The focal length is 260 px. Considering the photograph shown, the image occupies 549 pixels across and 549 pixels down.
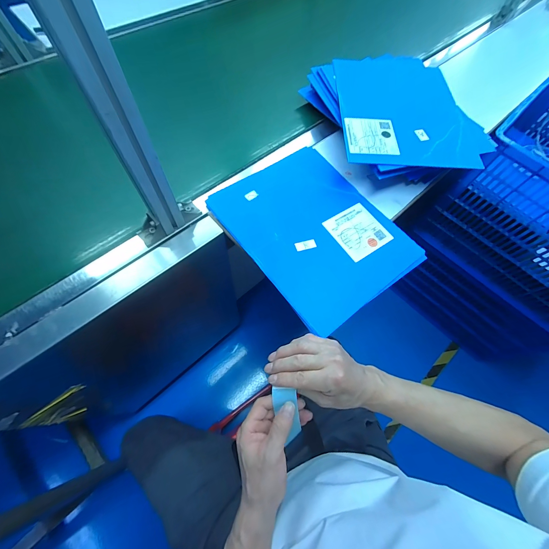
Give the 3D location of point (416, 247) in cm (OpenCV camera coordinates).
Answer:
(26.8, -5.2, 49.3)

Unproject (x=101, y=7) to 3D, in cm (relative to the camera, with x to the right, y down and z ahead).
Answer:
(-56.7, -87.6, 85.2)

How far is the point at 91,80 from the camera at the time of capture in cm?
24.6

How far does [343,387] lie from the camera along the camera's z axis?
317 mm

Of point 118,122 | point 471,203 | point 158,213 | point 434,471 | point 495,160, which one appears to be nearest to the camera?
point 118,122

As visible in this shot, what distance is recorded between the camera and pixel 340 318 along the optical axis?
0.425m

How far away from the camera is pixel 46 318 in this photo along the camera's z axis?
398 millimetres

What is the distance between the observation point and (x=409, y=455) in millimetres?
606

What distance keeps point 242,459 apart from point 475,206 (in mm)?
937

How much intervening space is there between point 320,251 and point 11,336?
501mm

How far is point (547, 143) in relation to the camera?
0.925 metres

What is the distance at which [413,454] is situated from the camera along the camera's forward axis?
604 millimetres

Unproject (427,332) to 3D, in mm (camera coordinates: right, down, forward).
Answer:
(791, 301, 1342)

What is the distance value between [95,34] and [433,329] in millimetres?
1520

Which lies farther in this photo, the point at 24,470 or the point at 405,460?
the point at 24,470

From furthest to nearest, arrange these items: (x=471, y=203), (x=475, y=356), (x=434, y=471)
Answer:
(x=475, y=356)
(x=471, y=203)
(x=434, y=471)

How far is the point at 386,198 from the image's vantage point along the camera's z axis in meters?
0.562

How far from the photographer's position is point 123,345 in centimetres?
95.2

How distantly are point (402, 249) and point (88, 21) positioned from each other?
0.509m

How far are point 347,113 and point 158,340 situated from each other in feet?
3.491

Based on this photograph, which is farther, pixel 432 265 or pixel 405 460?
pixel 432 265

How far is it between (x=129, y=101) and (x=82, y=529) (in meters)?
1.770
